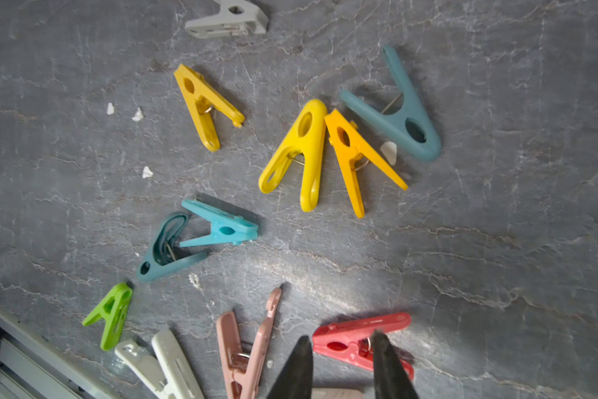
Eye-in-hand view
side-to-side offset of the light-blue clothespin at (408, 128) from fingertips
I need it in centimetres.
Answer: right 3.4
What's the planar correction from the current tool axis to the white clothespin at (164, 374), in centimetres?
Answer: left 12.8 and down 9.6
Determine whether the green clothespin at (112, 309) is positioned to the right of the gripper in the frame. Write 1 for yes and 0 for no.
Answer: 0
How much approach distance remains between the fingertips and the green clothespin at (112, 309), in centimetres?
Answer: 7.4
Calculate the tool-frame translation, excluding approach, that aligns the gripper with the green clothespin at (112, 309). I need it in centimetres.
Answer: left 17.0 and down 6.0
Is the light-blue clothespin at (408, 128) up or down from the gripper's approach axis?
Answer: up
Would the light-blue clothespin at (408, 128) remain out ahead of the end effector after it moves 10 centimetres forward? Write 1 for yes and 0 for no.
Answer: 0
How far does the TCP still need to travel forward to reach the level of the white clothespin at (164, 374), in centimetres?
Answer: 5.1
